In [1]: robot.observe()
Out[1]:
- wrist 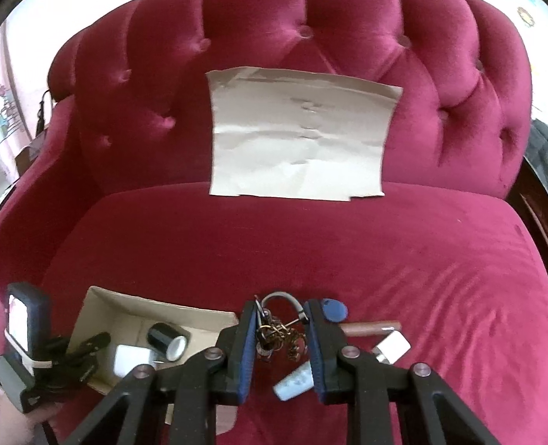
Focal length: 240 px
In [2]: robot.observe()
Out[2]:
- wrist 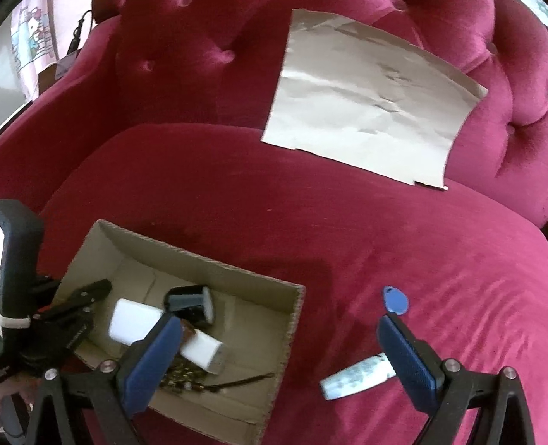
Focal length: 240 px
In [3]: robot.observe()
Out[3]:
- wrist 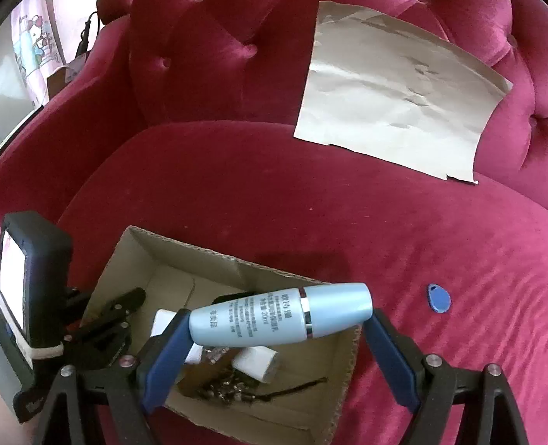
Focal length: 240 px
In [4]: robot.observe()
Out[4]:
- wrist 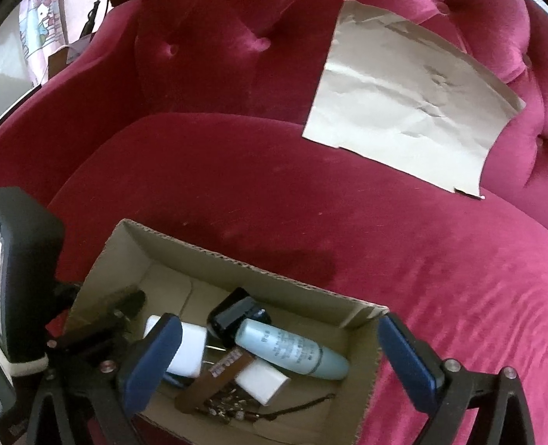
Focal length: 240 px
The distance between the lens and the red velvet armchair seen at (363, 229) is 24.5 centimetres.
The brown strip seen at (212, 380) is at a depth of 13.3 centimetres.
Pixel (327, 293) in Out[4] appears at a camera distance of 13.7 centimetres.
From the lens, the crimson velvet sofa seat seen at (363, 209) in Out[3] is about 26.7 centimetres away.
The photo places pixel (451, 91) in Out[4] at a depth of 23.9 centimetres.
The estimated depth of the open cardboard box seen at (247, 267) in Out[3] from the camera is 17.0 centimetres.
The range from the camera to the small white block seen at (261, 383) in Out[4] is 13.5 centimetres.
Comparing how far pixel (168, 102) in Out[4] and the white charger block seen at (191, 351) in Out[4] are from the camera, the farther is pixel (168, 102) in Out[4].
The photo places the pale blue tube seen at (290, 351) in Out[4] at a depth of 13.7 centimetres.
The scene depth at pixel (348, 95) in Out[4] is 30.6 centimetres.
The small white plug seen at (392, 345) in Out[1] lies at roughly 20.4 centimetres from the camera.
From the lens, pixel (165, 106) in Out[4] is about 43.4 centimetres away.
